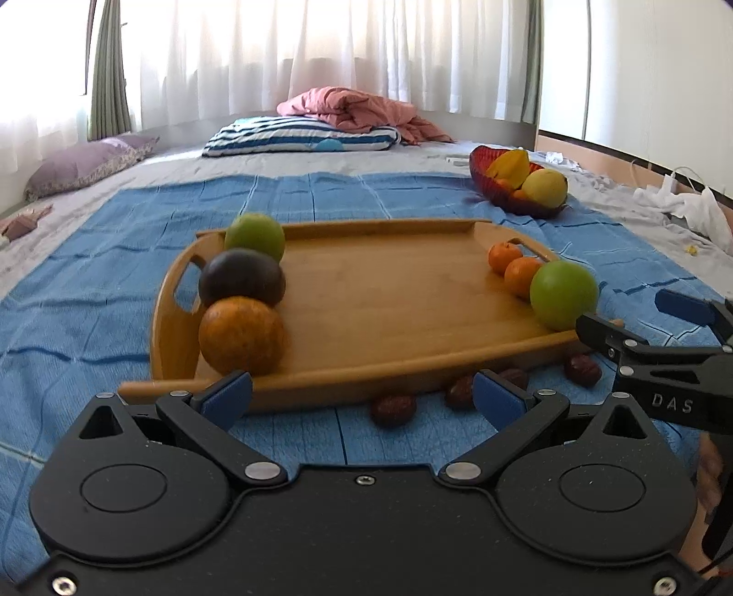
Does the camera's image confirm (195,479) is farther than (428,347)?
No

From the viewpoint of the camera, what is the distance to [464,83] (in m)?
1.548

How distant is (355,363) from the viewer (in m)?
0.222

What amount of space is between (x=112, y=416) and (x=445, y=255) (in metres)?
0.345

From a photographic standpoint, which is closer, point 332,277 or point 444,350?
point 444,350

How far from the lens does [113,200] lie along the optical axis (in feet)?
1.683

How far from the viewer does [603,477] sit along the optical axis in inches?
1.90

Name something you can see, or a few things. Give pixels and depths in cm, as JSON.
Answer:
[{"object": "wooden tray", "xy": [389, 297], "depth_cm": 29.3}, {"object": "orange", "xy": [241, 334], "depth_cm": 17.4}, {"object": "dark fruit", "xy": [241, 278], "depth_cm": 21.7}, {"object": "green apple", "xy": [563, 294], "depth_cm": 22.9}, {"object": "green fruit", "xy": [254, 235], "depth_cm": 29.4}]

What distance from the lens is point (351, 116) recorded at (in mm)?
1119

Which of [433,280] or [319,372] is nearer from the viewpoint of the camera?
[319,372]

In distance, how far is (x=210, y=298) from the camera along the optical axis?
0.214m

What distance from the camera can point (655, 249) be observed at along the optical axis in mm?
459

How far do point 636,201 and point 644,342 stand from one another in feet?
3.139

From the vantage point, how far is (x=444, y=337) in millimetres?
248

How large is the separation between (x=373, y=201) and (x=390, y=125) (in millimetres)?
801

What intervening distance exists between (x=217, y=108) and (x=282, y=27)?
52.0cm

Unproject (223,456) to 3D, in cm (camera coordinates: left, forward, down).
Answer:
(3.1, 6.3, 3.6)

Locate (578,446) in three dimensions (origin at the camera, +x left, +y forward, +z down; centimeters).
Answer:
(-4.8, 6.0, 3.6)
